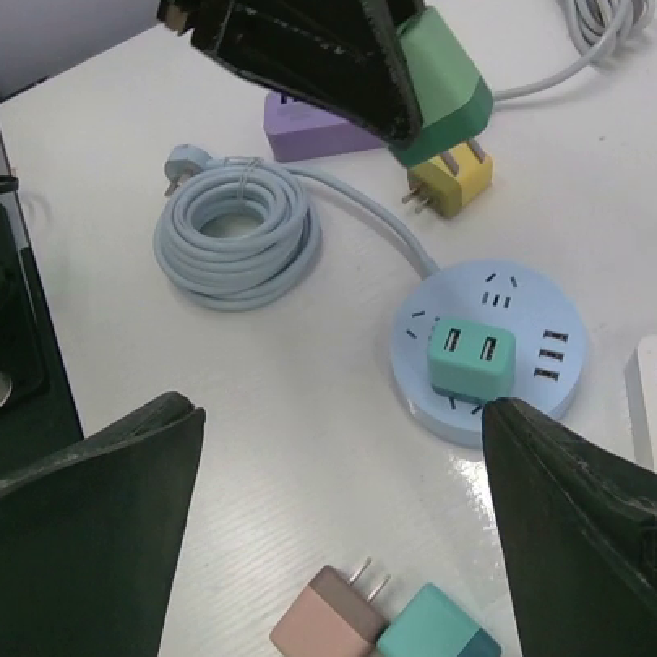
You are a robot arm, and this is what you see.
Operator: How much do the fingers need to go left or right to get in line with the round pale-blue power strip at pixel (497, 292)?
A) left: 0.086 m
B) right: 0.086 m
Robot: B
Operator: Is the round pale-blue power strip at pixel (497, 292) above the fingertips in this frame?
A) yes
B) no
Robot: A
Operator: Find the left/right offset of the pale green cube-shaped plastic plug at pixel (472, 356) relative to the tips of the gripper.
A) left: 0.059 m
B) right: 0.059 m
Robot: B
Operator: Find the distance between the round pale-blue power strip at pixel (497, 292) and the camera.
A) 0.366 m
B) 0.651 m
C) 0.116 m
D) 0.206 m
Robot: A
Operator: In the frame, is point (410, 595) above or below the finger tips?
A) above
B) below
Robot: B
